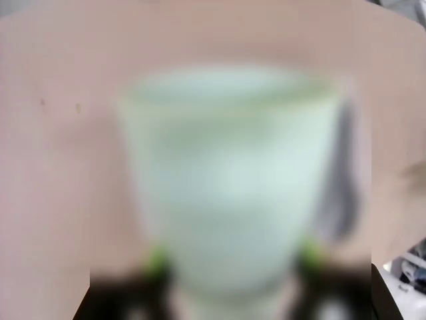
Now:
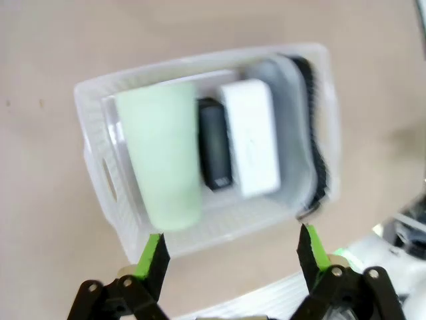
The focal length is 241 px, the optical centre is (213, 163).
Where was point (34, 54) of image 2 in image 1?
[78, 56]
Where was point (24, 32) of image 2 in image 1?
[69, 32]
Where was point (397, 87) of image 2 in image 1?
[419, 127]
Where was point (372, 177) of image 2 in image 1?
[389, 214]
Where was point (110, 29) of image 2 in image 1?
[159, 45]
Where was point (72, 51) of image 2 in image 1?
[118, 60]
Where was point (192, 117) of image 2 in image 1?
moved
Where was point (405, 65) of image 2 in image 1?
out of view
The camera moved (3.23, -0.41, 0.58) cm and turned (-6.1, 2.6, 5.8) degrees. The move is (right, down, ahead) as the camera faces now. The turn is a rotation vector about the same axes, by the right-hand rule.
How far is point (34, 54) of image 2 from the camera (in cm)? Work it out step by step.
In image 1: (78, 56)
Lens distortion: too large to triangulate
Depth ≈ 24.1 cm
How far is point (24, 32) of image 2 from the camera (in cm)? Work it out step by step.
In image 1: (69, 32)
Lens distortion: too large to triangulate
Depth ≈ 22.8 cm
